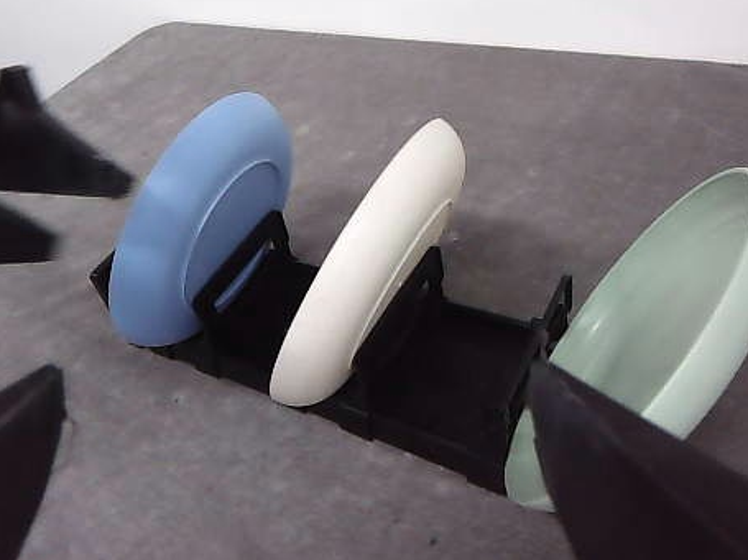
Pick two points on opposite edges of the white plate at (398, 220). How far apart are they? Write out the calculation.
Actual size ≈ 17.2 cm
Opposite edges: (281, 401), (456, 133)
Apparent size = √((456 - 281)² + (401 - 133)²) = 320 px
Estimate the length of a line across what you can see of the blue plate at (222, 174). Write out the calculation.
Actual size ≈ 18.3 cm
Opposite edges: (120, 331), (273, 106)
Apparent size = √((273 - 120)² + (331 - 106)²) = 272 px
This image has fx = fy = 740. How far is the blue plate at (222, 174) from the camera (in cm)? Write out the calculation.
Depth = focal length × actual size / apparent size = 740 × 18.3 / 272 = 49.8 cm
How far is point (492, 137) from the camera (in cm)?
68.9
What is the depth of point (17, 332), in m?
0.656
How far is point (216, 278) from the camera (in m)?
0.522
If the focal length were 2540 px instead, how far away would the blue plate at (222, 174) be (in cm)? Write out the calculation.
Depth = focal length × actual size / apparent size = 2540 × 18.3 / 272 = 170.9 cm
